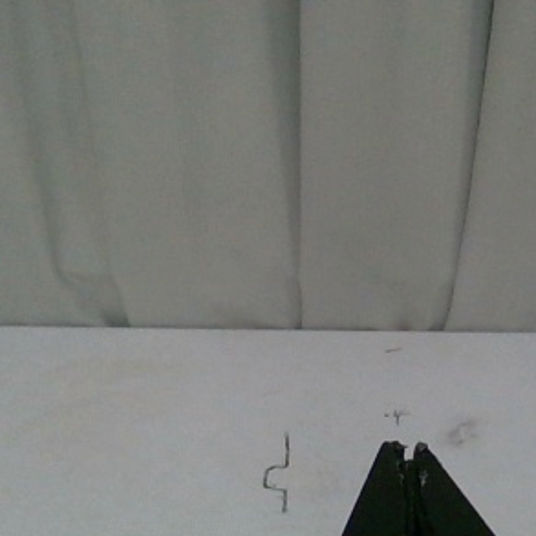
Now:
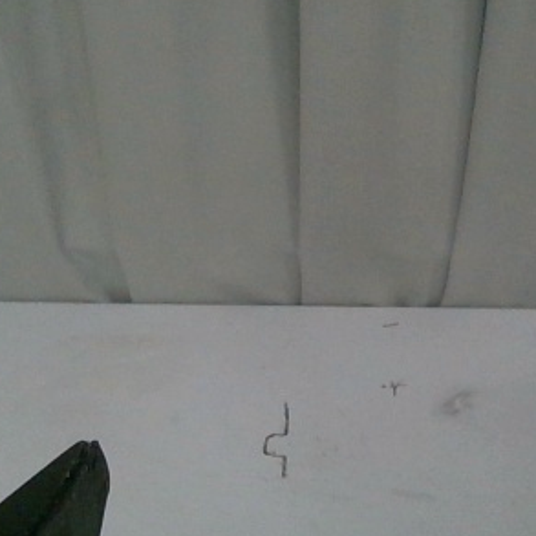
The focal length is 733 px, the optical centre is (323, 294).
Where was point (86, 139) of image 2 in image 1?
[82, 163]
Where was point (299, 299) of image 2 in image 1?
[299, 323]
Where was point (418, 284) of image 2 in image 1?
[421, 307]
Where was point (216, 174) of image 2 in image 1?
[215, 198]
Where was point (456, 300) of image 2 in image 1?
[460, 324]
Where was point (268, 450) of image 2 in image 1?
[268, 484]
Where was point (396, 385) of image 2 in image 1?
[398, 413]
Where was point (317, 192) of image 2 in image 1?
[318, 216]
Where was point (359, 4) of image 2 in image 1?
[360, 26]
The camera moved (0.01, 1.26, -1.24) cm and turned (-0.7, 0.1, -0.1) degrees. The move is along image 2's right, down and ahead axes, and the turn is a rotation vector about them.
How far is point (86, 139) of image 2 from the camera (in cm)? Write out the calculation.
Same point in image 1: (82, 163)
Lens distortion: small
With the camera's turn undone = (82, 163) rotated by (0.7, -0.1, 0.1) degrees = (80, 153)
Disparity in y = 153 − 139 = 14 px
Pixels from centre = 153 − 294 = -141 px
Depth = (focal length × move down − pixels from centre × move ahead) ÷ disparity = (733 × 1.26 − (-141) × (-1.24)) ÷ 14 = (923.58 − 174.84) ÷ 14 = 748.74 ÷ 14 = 53.5 cm
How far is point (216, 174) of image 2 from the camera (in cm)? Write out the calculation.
Same point in image 1: (215, 198)
Lens distortion: small
With the camera's turn undone = (215, 198) rotated by (0.7, -0.1, 0.1) degrees = (214, 189)
Disparity in y = 189 − 174 = 15 px
Pixels from centre = 189 − 294 = -105 px
Depth = (focal length × move down − pixels from centre × move ahead) ÷ disparity = (733 × 1.26 − (-105) × (-1.24)) ÷ 15 = (923.58 − 130.2) ÷ 15 = 793.38 ÷ 15 = 52.9 cm
